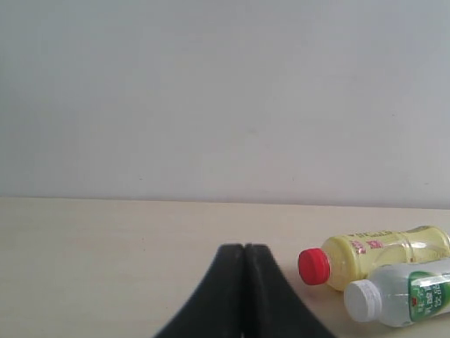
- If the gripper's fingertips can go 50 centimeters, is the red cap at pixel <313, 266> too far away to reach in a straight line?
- No.
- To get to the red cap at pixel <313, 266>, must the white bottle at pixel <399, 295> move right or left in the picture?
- Left.
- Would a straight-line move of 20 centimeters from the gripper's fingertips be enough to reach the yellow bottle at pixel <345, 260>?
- No.
